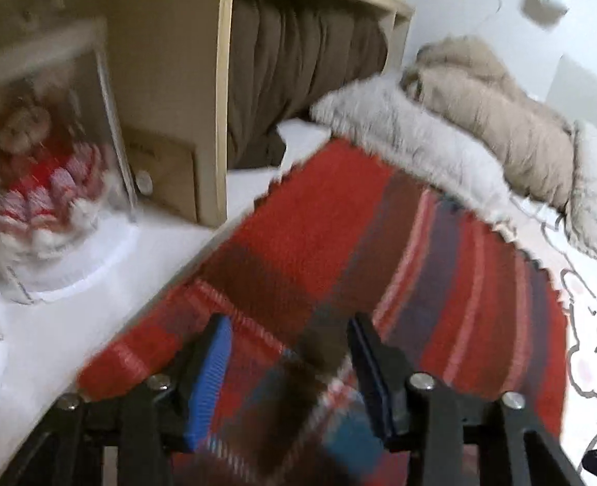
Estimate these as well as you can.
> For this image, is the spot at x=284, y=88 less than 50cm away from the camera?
Yep.
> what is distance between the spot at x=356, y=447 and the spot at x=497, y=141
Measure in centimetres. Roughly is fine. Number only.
67
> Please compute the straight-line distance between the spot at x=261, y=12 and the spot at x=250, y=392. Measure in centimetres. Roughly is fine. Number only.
34
